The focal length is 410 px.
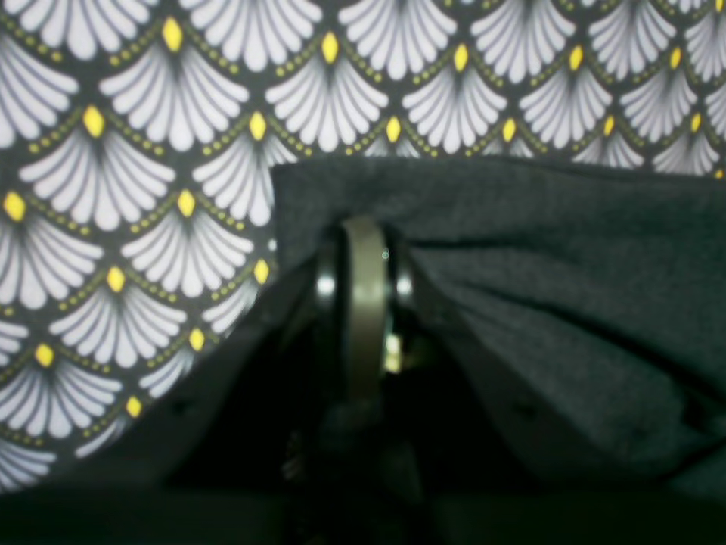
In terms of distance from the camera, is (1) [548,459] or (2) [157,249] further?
(2) [157,249]

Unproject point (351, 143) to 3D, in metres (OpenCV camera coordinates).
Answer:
(-0.003, -0.036, 0.114)

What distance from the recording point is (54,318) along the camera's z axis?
10.3 centimetres

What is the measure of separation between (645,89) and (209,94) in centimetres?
13.8

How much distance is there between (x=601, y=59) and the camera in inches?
5.15

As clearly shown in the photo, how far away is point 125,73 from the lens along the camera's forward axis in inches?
3.70

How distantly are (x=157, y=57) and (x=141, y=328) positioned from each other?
0.225 feet

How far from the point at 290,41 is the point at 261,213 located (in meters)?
0.04

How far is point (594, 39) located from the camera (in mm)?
128

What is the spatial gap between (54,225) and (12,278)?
0.056ft

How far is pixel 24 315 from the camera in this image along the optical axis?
0.10 m

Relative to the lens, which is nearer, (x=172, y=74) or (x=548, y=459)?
(x=548, y=459)

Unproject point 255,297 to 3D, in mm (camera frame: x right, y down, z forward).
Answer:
(-31, 7, 115)

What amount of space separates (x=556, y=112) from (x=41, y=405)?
6.84 inches

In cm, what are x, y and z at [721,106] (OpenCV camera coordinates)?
(12.9, -6.0, 15.0)

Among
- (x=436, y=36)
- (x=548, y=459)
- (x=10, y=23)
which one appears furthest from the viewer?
(x=436, y=36)

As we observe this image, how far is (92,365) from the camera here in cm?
10.9

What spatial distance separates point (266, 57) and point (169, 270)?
60 millimetres

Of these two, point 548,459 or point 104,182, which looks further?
point 104,182

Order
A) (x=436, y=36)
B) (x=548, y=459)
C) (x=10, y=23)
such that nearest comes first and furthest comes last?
(x=548, y=459), (x=10, y=23), (x=436, y=36)

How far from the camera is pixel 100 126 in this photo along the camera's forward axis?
0.10 metres

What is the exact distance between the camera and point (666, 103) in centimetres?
14.2

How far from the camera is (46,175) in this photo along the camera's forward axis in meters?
0.10
